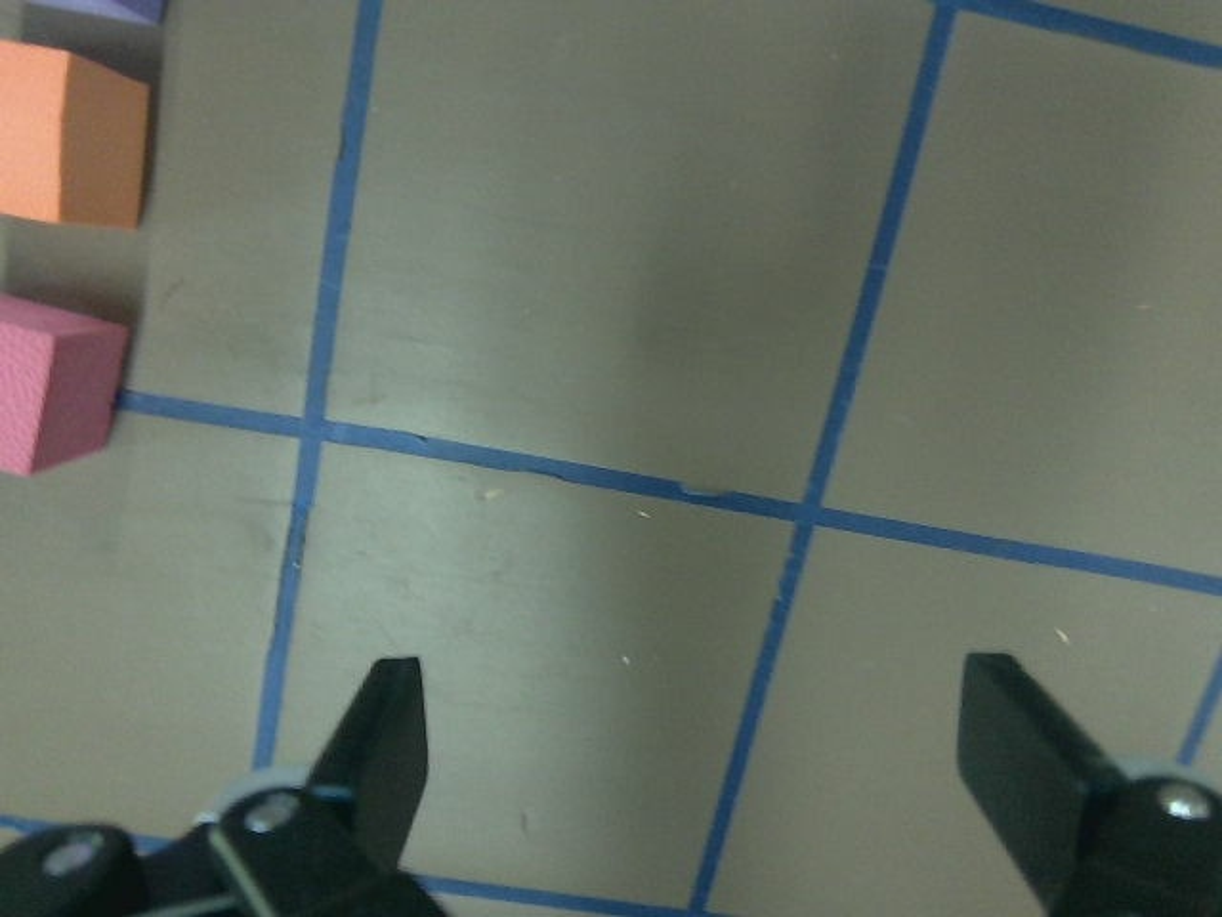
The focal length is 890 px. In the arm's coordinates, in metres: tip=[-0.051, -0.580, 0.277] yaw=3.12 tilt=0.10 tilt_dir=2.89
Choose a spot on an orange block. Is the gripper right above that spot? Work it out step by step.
Orange block: at (73, 119)
Where the gripper would land: (606, 409)
Offset right in the picture ≈ -0.200 m
Offset up in the picture ≈ 0.126 m
Picture right, in the arm's axes = (cos(yaw), sin(yaw)) = (cos(3.12), sin(3.12)) = (-1.000, 0.022)
Picture up, in the arm's axes = (-sin(yaw), cos(yaw)) = (-0.022, -1.000)
Move = offset right × picture right + offset up × picture up = -0.200 × (-1.000, 0.022) + 0.126 × (-0.022, -1.000) = (0.197, -0.130) m
Goal = tip + move = (-0.051, -0.580) + (0.197, -0.130) = (0.146, -0.710) m
Distance to move = √(0.197² + (-0.130)²) = 0.236 m
Lined up (within 0.02 m)? 0.236 ≥ 0.02, so no
